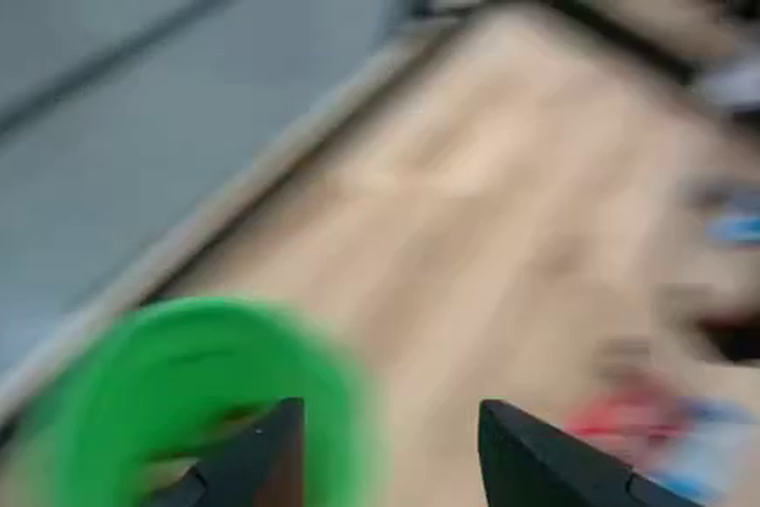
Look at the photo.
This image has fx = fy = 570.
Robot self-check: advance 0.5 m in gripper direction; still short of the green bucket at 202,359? no
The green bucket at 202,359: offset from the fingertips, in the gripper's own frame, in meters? 0.099 m to the left, 0.089 m down, 0.236 m forward
